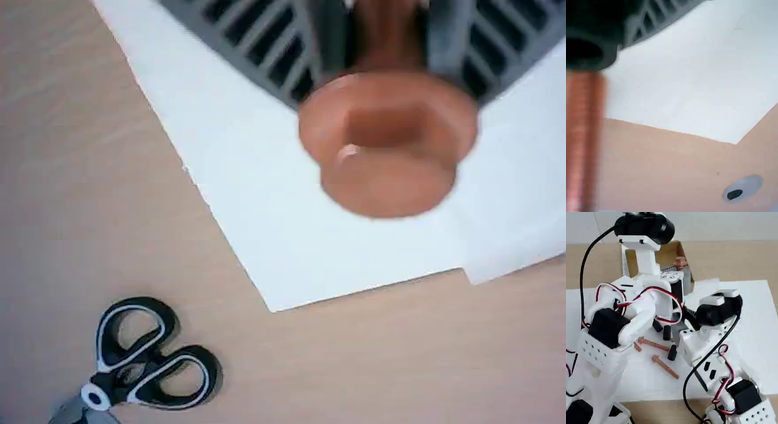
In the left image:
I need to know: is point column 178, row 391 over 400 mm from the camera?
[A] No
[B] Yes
A
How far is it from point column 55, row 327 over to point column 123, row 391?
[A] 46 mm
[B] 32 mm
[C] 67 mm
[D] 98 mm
C
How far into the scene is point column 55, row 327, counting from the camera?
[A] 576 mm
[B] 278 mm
B
